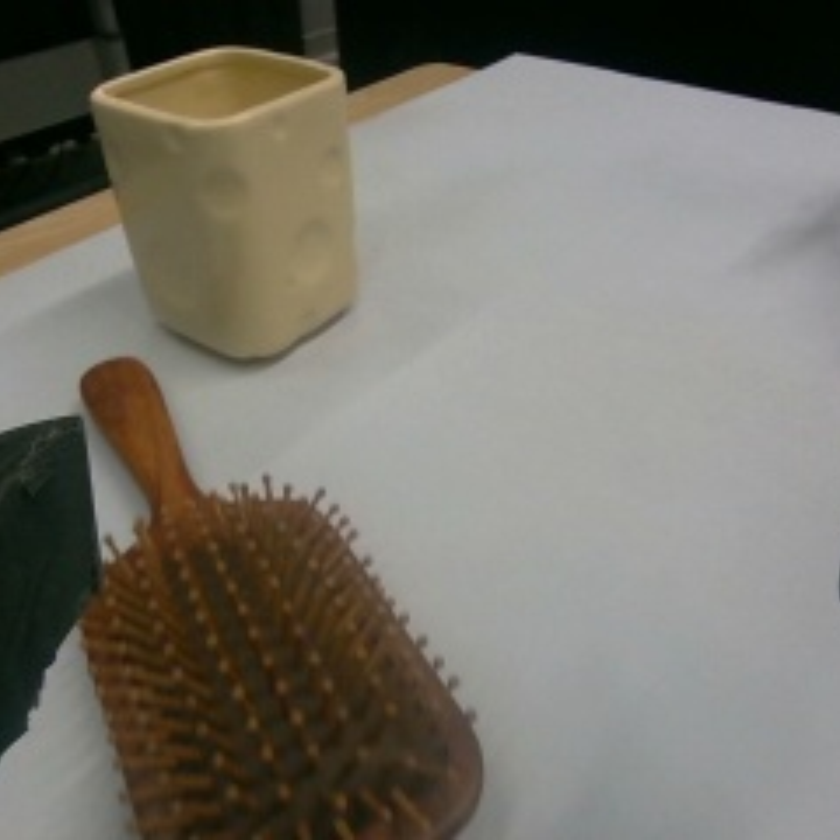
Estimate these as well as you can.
> Cropping in from just one edge, from which edge, top or bottom, would the hairbrush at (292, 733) survive longer than the cup?
Top
> If the wrist turned the camera toward the hairbrush, would it be turning left or right?
Left
> Is it false that the cup sits right of the photo's centre?
Yes
> Would a stick that only spans the distance from the camera to the cup be long enough to touch the hairbrush from the camera?
Yes
> If you ran a tape measure from the lens to each object, which of the hairbrush or the cup would give the smaller reading?
The hairbrush
> Imagine wiping the image blank with a sideways stroke beginning at the left border. Does the cup vanish ahead of the centre point?
Yes
